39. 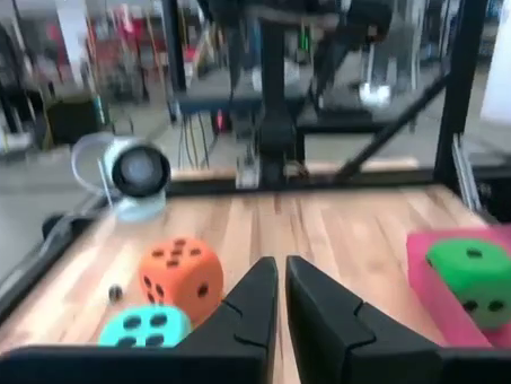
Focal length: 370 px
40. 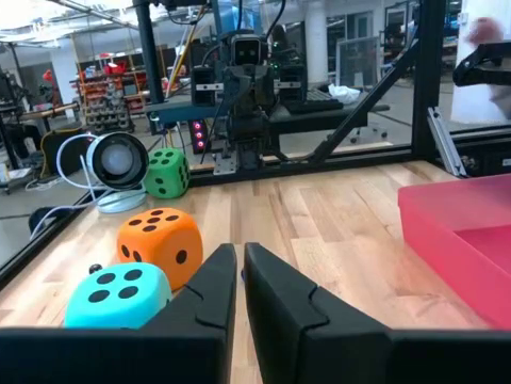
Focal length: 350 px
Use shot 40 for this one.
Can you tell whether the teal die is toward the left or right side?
Left.

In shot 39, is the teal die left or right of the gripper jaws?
Left.

